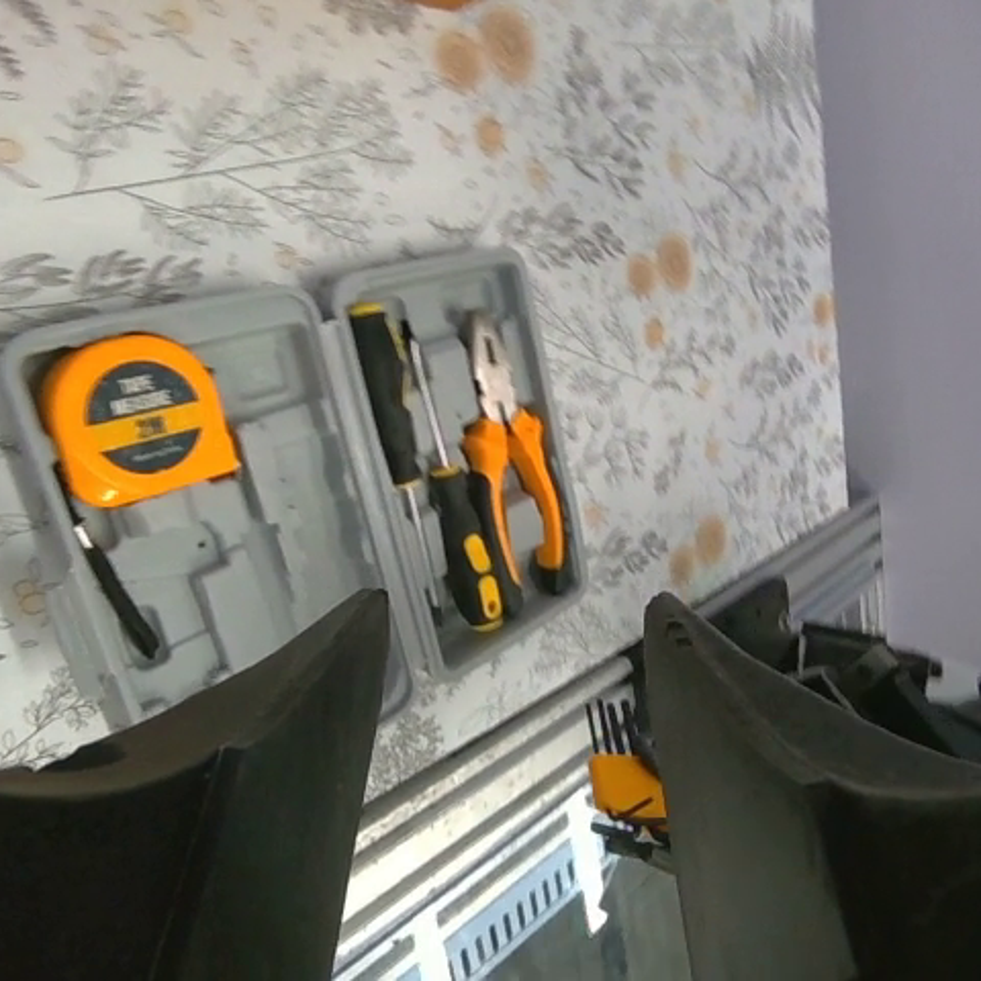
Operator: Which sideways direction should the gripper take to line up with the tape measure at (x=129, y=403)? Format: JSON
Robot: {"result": "left"}
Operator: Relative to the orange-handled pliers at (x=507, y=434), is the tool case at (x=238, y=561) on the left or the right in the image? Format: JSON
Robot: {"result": "left"}
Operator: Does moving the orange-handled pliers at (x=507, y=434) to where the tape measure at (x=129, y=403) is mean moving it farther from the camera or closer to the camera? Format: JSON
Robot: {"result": "closer"}
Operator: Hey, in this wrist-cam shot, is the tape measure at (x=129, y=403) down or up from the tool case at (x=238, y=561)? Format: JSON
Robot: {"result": "up"}
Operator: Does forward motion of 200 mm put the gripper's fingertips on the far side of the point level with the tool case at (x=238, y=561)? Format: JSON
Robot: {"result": true}
